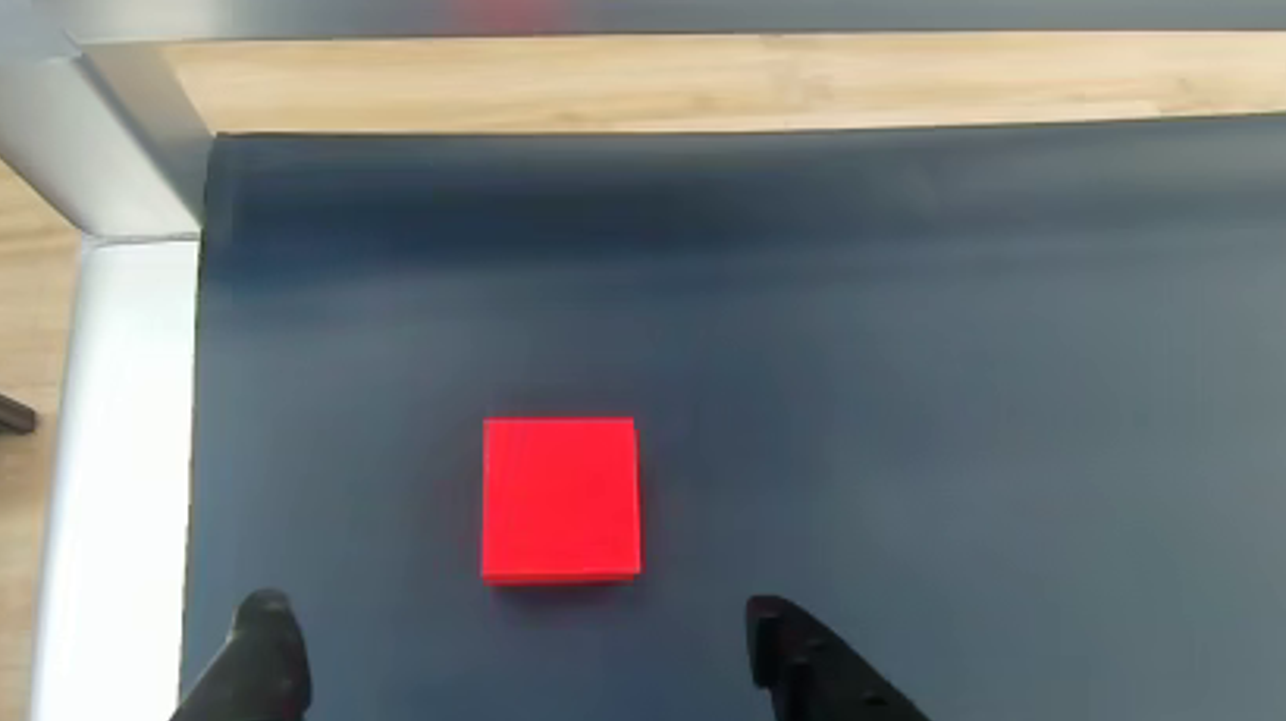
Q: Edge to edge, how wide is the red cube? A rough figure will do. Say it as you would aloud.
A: thirty millimetres
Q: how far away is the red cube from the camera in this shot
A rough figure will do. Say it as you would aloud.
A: one hundred forty-nine millimetres
